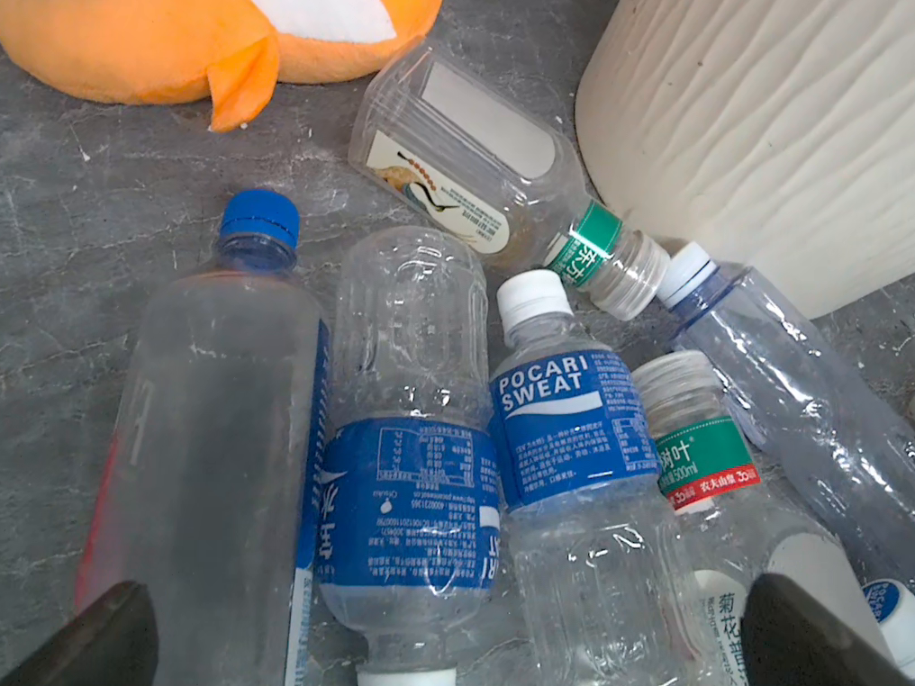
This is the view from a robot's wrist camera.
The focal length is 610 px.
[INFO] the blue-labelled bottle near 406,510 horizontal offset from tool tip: 0.013 m left
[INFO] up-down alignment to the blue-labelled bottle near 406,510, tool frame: 0.057 m down
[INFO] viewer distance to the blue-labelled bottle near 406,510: 0.186 m
